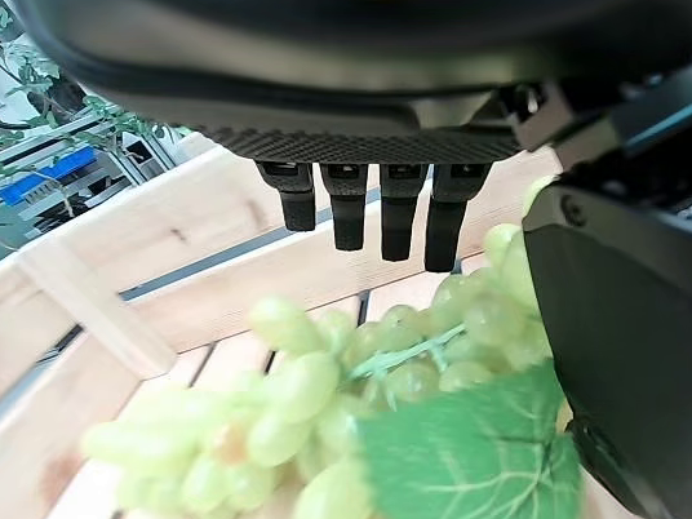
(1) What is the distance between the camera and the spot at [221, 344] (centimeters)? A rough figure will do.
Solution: About 32 cm.
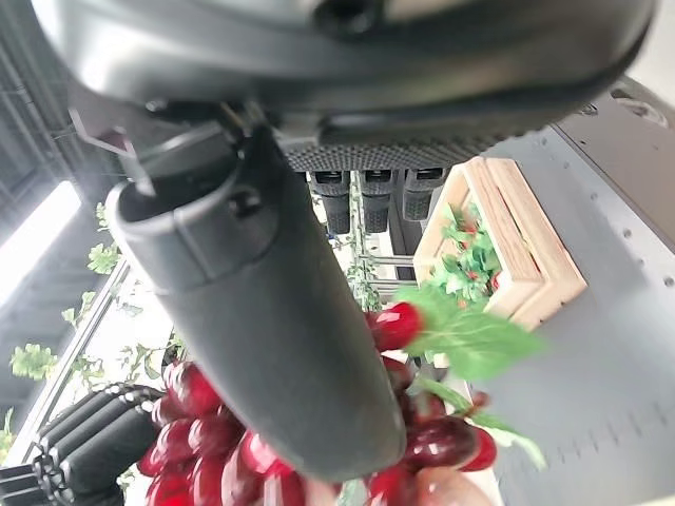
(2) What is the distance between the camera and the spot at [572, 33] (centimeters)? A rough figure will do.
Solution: About 4 cm.
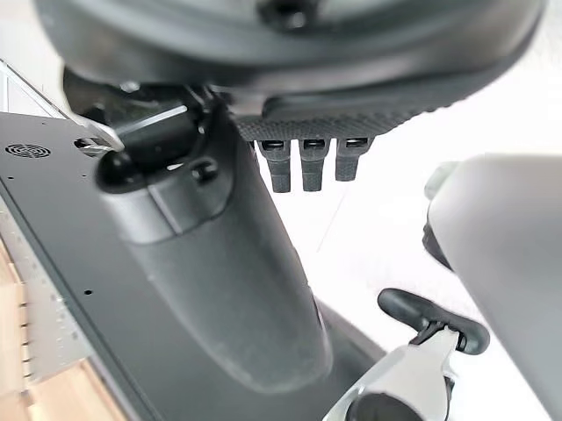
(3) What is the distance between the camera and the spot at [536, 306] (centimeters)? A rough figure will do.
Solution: About 8 cm.
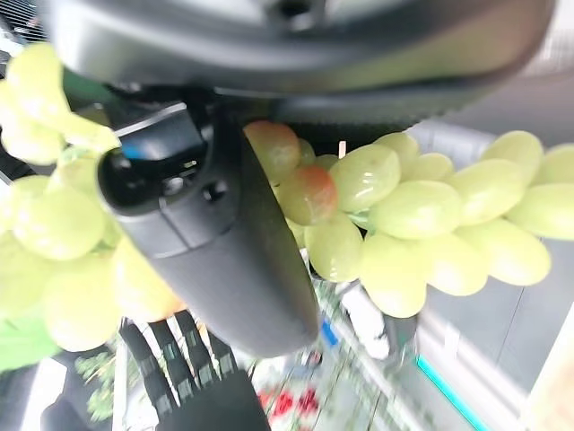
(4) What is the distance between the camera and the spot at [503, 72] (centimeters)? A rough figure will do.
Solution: About 6 cm.
